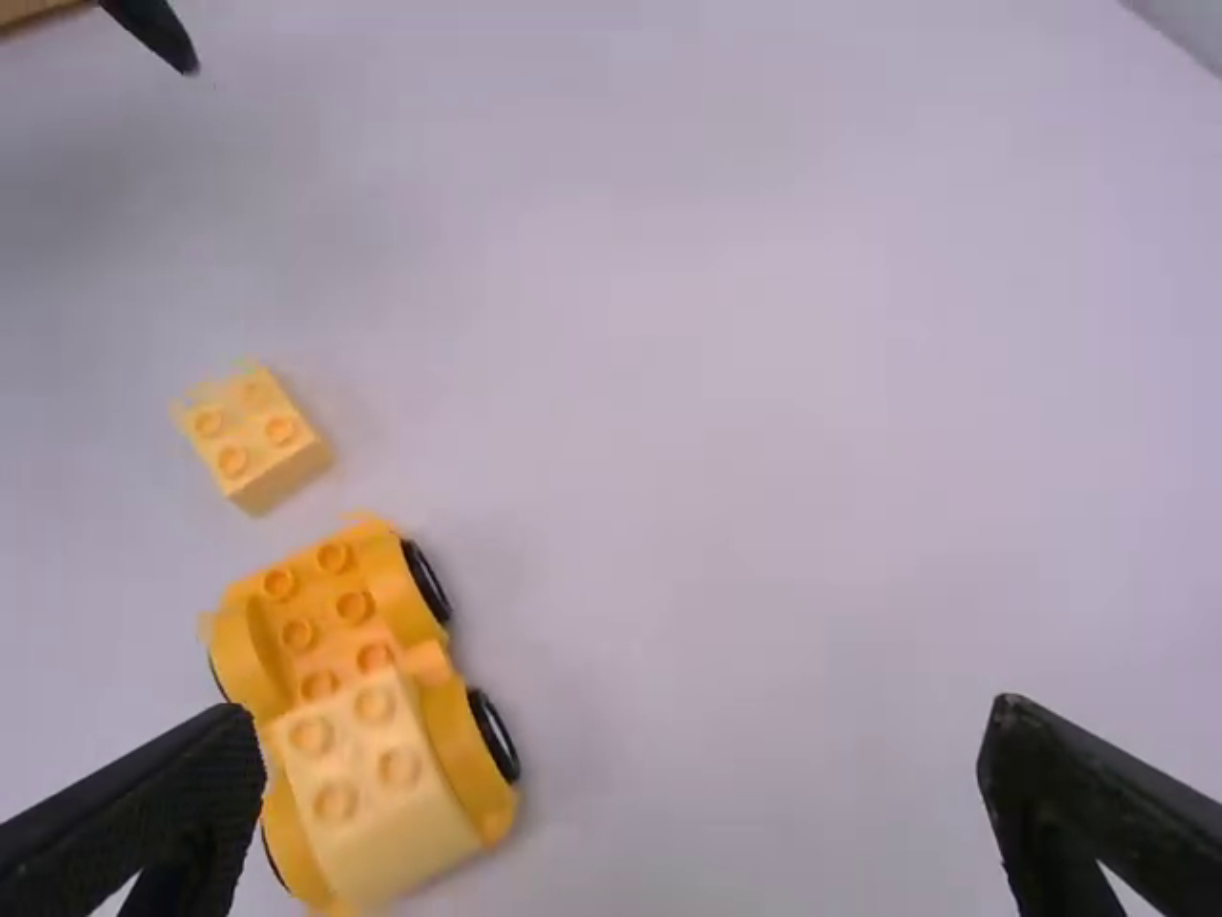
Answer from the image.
Q1. If an object sitting exactly at the photo's centre swapped places with the car, which way would the car move, left or right?
A1. right

Q2. Which way, left or right, should the car be pushed, as seen from the camera, to bring it to the middle of the picture?
A2. right

Q3. Does the separate four-stud brick at (252, 436) lie within pixel columns width / 2 to width?
A3. no

